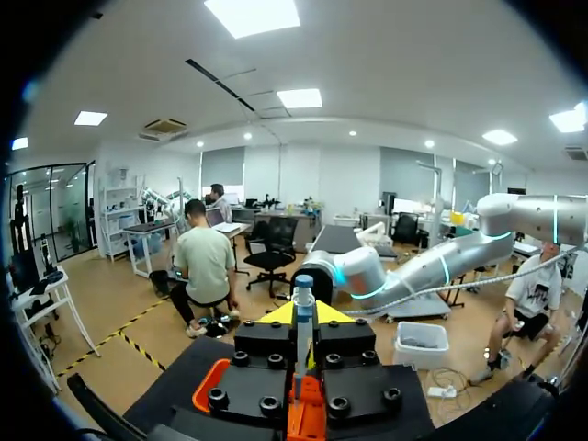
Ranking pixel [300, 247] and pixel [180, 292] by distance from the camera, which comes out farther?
pixel [300, 247]
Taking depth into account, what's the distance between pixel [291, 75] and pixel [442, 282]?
2.45 metres
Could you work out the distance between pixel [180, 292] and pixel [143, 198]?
1.44 metres
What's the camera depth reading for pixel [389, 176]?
4.68 metres
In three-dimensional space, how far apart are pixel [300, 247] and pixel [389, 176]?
3.02 metres
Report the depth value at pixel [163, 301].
1.76 metres
